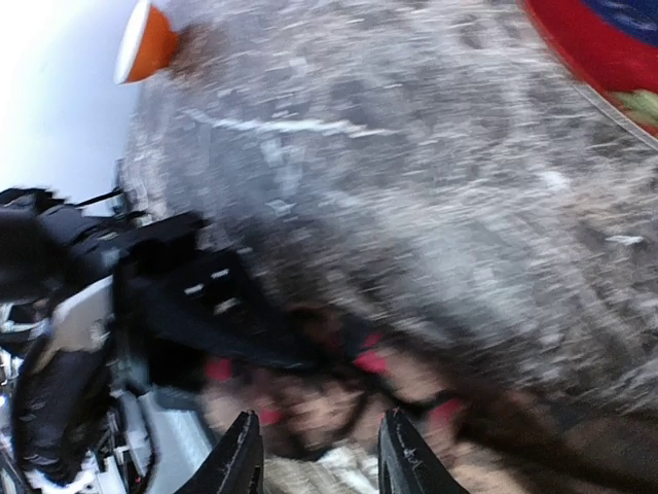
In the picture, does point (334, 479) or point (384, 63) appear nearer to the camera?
point (384, 63)

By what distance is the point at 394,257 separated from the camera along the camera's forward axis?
14.1cm

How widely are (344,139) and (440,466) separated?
0.140 meters

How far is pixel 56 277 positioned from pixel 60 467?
11.9 centimetres

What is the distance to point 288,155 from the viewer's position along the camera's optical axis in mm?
193

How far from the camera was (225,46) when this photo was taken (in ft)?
0.859

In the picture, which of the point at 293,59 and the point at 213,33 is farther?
the point at 213,33

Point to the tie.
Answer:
(339, 396)

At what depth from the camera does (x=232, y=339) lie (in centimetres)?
14.2

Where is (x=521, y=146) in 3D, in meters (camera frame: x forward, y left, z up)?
(0.101, -0.067, 0.034)

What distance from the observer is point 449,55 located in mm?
118

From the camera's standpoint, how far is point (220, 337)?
0.463ft

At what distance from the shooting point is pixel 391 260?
0.142m

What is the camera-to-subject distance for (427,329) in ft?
0.422

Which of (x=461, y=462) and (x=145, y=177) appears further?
(x=145, y=177)

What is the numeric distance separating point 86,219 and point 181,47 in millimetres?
274

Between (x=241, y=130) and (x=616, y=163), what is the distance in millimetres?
220

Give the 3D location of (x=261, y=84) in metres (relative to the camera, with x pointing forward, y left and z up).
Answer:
(0.217, 0.039, 0.109)
